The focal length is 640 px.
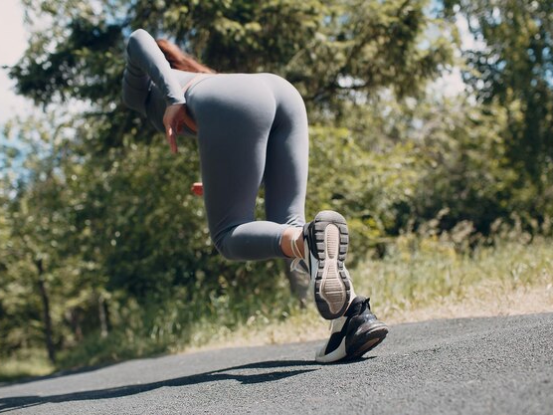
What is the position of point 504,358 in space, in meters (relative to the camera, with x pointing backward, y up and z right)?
(-2.05, -0.48, 0.73)

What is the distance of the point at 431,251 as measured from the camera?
8373mm

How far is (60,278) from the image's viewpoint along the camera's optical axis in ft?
54.3

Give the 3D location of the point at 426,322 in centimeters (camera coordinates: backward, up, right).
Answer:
(-392, -71, 92)

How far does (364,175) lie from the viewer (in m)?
7.72

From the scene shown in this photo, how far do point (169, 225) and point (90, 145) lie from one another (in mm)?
1448

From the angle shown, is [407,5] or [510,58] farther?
[510,58]

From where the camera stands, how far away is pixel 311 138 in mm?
7295

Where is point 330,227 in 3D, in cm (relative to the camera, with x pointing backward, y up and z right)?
(-235, -7, 20)

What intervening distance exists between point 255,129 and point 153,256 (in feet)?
19.0

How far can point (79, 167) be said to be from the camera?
33.9 feet

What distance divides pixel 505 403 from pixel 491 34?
1492cm

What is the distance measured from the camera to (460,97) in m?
15.0

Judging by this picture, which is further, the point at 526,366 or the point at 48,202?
the point at 48,202

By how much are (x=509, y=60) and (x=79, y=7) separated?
11037mm

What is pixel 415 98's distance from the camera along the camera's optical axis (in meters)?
8.17

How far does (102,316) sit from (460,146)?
10415 mm

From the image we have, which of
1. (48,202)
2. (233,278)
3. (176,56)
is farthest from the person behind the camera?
(48,202)

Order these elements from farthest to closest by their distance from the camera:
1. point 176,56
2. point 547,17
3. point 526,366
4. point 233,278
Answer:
point 547,17, point 233,278, point 176,56, point 526,366

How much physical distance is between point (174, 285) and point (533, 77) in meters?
10.7

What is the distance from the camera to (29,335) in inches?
985

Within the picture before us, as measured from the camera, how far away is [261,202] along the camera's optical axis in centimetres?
681

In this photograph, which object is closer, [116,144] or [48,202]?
[116,144]
